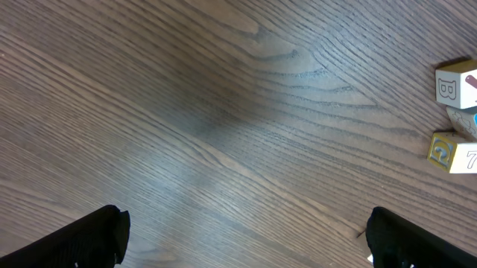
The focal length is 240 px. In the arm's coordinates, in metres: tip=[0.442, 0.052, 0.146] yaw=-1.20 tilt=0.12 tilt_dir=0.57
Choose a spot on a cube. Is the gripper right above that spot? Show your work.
Cube: pixel (456, 77)
Spot straight below the gripper: (242, 117)
Offset right in the image ~ 0.172 m
Offset up in the image ~ 0.045 m
Image right, in the arm's axes = (cos(yaw), sin(yaw)) = (cos(-1.20), sin(-1.20)) = (0.362, -0.932)
Image up, in the arm's axes = (-sin(yaw), cos(yaw)) = (0.932, 0.362)
Move = offset right * image right + offset up * image up = 0.172 * (0.362, -0.932) + 0.045 * (0.932, 0.362) = (0.104, -0.144) m
New position = tip + move = (0.442, 0.052) + (0.104, -0.144) = (0.546, -0.092) m
Distance to move = sqrt(0.104**2 + (-0.144)**2) = 0.178 m
Lined up (within 0.02 m)? 0.178 >= 0.02, so no
